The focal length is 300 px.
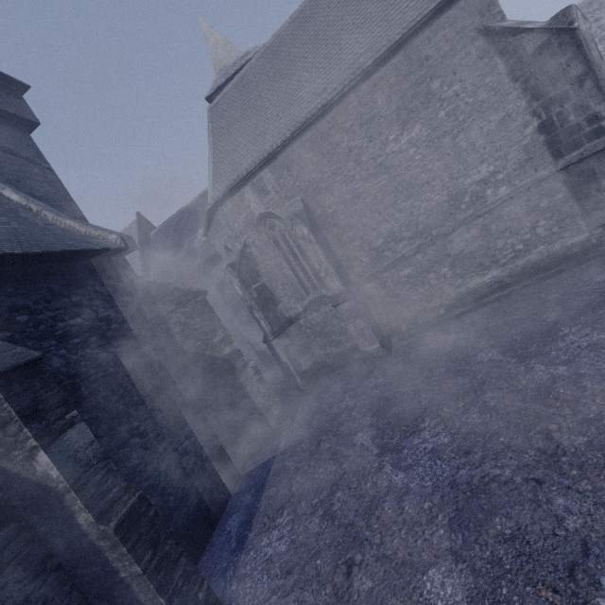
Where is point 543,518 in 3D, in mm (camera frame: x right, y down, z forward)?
(2712, 2435, 3410)

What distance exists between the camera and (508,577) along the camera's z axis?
312cm

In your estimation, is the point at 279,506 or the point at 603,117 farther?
the point at 603,117

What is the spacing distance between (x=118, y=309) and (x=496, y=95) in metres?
11.3

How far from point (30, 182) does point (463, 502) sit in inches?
570

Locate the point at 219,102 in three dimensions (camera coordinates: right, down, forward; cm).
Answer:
(-361, -874, 1322)

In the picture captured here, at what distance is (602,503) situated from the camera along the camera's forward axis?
323 centimetres

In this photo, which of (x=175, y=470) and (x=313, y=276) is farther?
(x=313, y=276)

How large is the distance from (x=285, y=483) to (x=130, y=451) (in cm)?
331

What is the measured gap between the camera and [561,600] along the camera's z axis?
276 cm

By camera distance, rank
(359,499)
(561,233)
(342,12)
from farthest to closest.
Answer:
(342,12) → (561,233) → (359,499)

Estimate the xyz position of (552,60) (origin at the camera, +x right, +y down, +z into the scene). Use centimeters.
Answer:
(585, -568, 708)

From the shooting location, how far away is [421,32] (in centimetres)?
813

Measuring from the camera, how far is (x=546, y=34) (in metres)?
6.91

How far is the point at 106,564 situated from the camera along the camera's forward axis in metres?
4.17

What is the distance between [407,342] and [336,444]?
4.40 meters

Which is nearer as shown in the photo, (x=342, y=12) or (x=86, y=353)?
(x=86, y=353)

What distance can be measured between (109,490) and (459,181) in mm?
10659

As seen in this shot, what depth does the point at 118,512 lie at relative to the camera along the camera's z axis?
421 centimetres

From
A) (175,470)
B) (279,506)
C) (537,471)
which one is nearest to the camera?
(537,471)

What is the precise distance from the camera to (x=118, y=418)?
6.14 meters

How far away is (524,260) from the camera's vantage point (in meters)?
8.86

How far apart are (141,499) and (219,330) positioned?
15.7 feet
